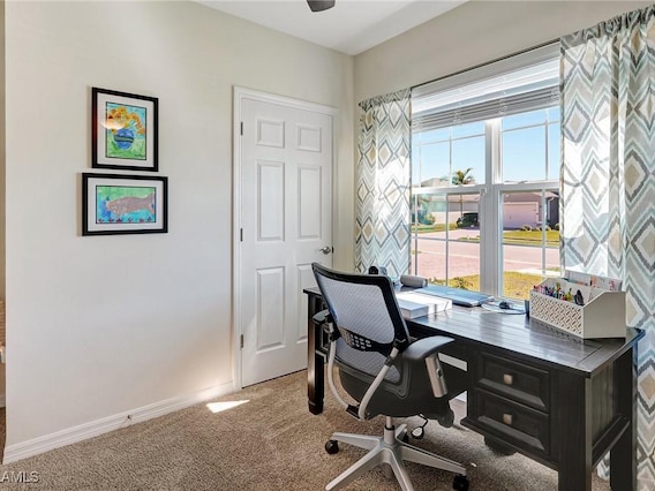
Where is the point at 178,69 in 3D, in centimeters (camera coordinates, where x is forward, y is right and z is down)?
(238, -93, -109)

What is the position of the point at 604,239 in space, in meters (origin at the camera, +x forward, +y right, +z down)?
(1.79, 1.30, -0.03)

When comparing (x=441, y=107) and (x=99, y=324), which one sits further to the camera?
(x=441, y=107)

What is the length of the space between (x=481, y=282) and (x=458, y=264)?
0.69 feet

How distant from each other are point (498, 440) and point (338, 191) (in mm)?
2194

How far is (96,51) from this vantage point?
2.11 m

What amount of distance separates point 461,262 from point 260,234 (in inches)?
56.1

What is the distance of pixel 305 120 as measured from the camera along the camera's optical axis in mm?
2975

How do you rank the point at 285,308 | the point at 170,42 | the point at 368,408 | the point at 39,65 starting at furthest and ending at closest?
the point at 285,308 > the point at 170,42 > the point at 39,65 > the point at 368,408

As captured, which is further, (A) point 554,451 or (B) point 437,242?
(B) point 437,242

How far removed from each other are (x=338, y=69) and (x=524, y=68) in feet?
4.93

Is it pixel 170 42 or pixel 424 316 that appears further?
pixel 170 42

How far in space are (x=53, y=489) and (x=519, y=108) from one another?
301cm

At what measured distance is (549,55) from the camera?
79.1 inches

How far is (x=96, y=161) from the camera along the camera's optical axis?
2.12m

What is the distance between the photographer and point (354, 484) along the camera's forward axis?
5.68 feet

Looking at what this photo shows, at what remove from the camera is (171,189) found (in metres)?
2.38

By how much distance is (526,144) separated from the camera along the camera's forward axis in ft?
7.30

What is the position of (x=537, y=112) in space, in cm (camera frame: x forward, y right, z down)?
(216, 119, -75)

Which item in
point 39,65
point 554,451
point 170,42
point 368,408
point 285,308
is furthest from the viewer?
point 285,308

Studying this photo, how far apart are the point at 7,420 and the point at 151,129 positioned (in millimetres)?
1695

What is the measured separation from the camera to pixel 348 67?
3.21 metres

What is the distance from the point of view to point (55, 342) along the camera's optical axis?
6.72 feet
